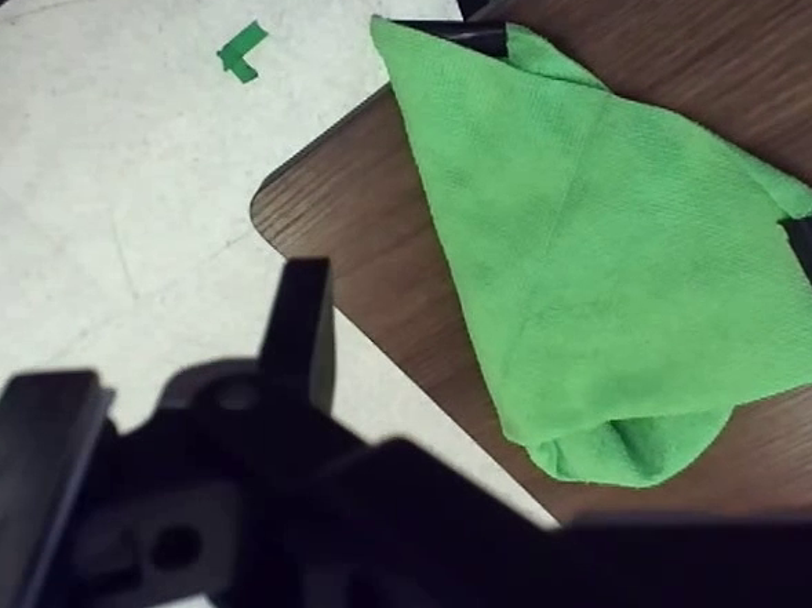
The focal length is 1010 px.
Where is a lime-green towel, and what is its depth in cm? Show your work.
Position in the image: (645, 317)
Opposite edges: (452, 273), (771, 166)
Size in the image = sqrt((771 - 452)^2 + (273 - 166)^2) = 336 px
Actual size ≈ 14.3 cm
Depth = focal length * actual size / size in the image = 1010 * 14.3 / 336 = 43.0 cm
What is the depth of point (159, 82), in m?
1.311
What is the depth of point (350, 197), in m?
0.458
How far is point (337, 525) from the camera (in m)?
0.088
